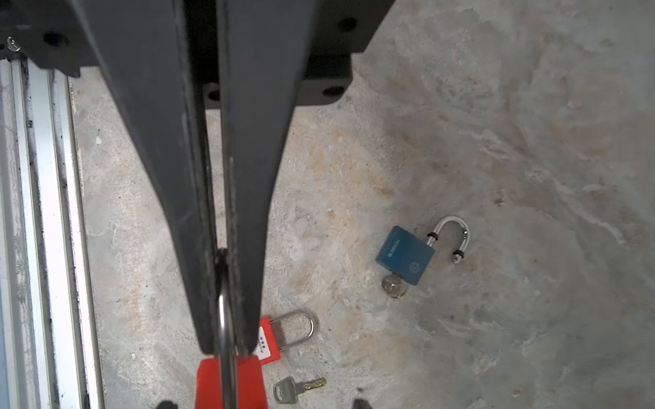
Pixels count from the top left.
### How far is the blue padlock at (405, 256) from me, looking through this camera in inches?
The blue padlock at (405, 256) lies at roughly 14.2 inches from the camera.

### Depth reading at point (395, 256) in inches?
In camera coordinates, point (395, 256) has a depth of 14.1 inches.

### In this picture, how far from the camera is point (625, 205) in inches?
Measured from the camera, point (625, 205) is 17.0 inches away.

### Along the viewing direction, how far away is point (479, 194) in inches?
Relative to the camera, point (479, 194) sits at a depth of 16.0 inches.

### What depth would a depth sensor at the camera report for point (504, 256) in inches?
Point (504, 256) is at a depth of 15.7 inches.

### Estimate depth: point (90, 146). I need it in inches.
The distance between the lens and point (90, 146) is 13.1 inches.

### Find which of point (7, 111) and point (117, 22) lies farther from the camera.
In terms of distance to the camera, between point (7, 111) and point (117, 22) the larger belongs to point (7, 111).

